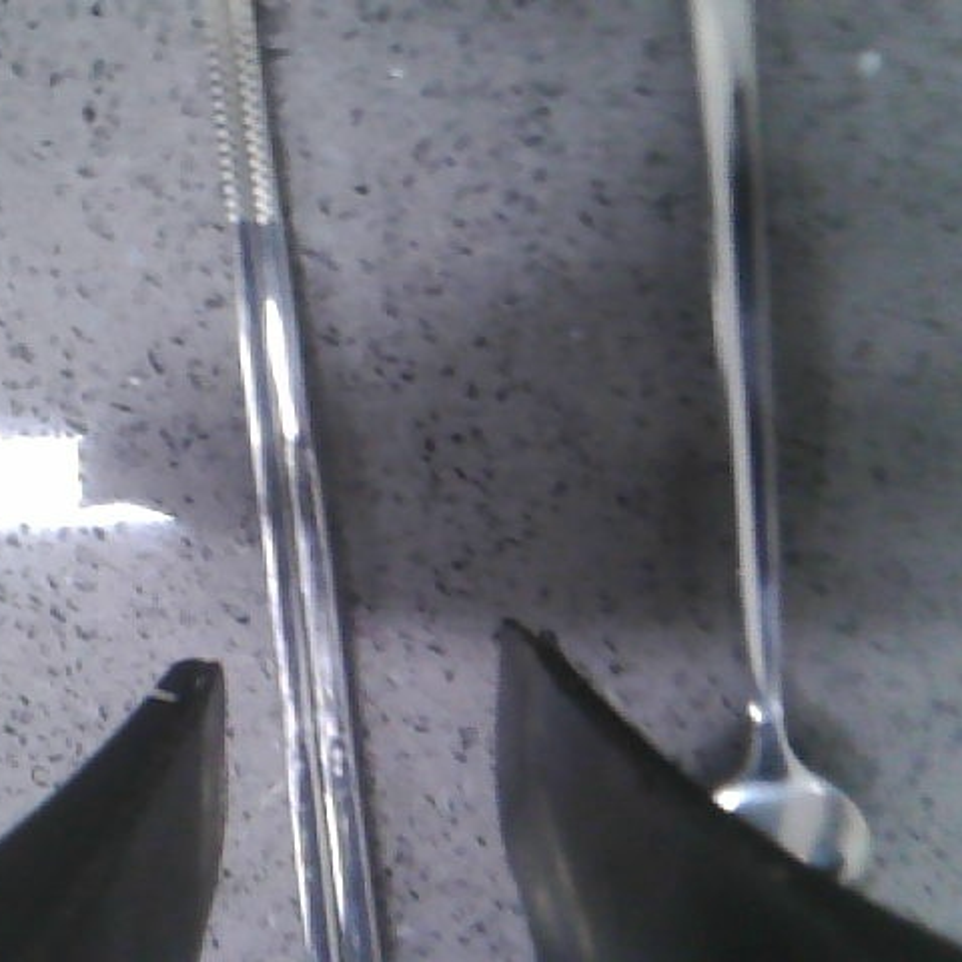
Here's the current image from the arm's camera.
> Suppose the slim spoon @ (x=754, y=459) is dragged straight away from the long flat silver chopsticks @ (x=283, y=502). Which way does it move in the camera's view, left or right?
right
> If a plate must go to the right of both the long flat silver chopsticks @ (x=283, y=502) and the slim spoon @ (x=754, y=459) in the image, which one must it go beside, the long flat silver chopsticks @ (x=283, y=502) or the slim spoon @ (x=754, y=459)?
the slim spoon
